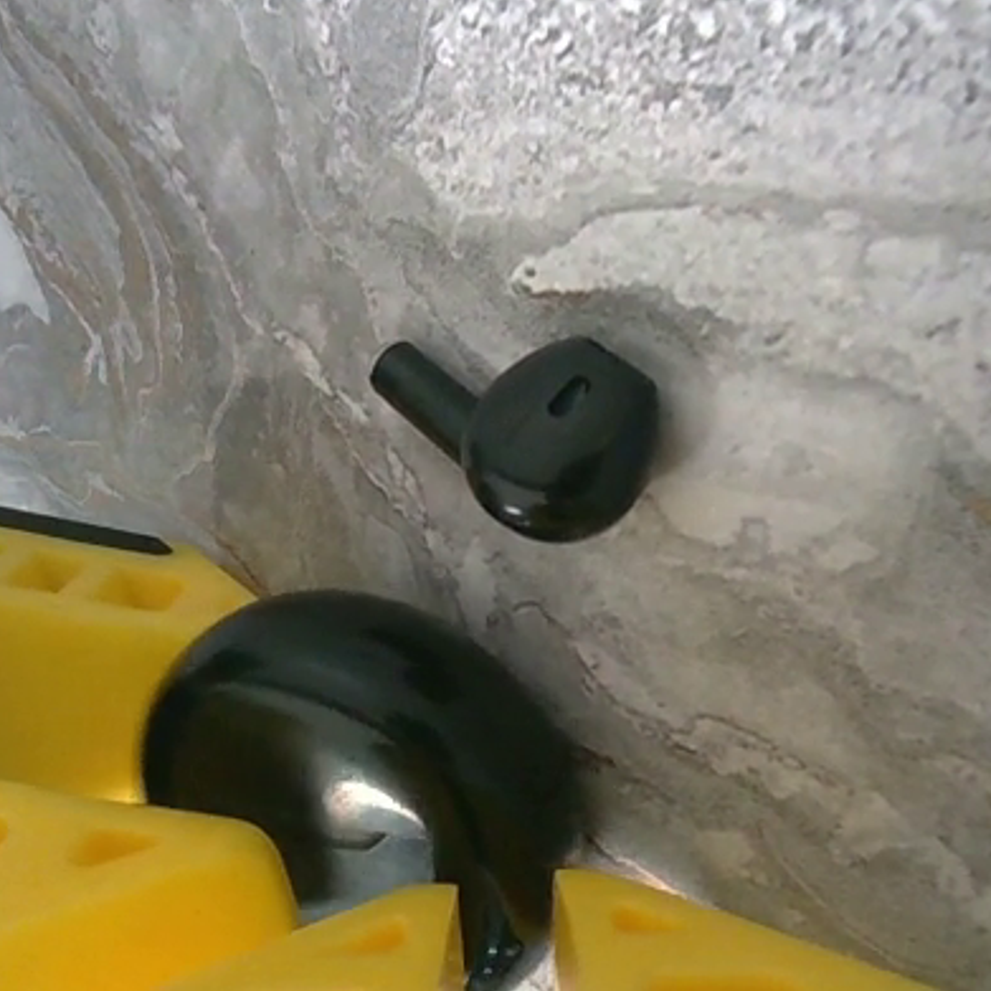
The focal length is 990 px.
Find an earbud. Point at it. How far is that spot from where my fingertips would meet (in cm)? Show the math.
Where the fingertips would meet: at (508, 920), depth ~ 9.3 cm
Earbud: at (546, 437), depth ~ 7.7 cm
Ahead = object depth - fingertip depth = 7.7 - 9.3 = -1.6 cm
Right of the fingertips ~ 0.3 cm
Down from the fingertips ~ -4.4 cm
Distance = sqrt(ahead**2 + right**2 + down**2) = sqrt((-1.6)**2 + 0.3**2 + (-4.4)**2) = 4.7 cm
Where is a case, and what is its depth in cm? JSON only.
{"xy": [356, 759], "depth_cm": 9.3}
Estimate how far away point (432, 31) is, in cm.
8.4
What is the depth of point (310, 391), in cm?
11.3
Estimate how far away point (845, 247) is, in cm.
6.6
